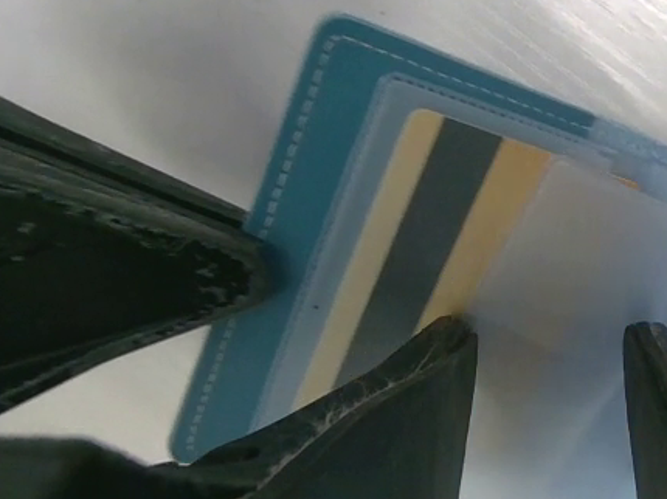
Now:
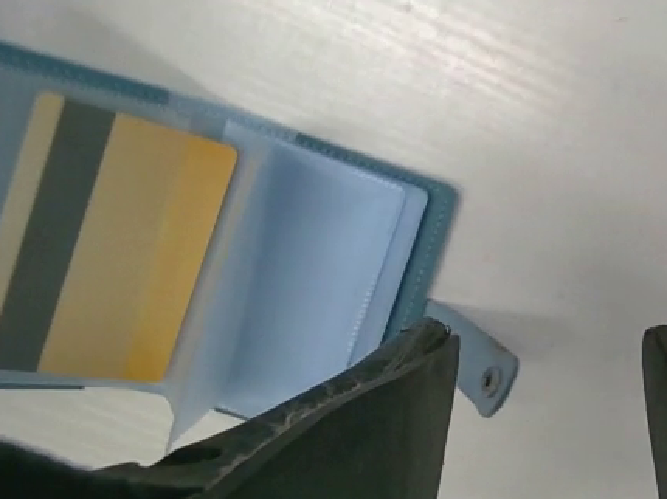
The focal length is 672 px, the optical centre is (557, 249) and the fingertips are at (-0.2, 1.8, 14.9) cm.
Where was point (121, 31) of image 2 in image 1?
[558, 30]
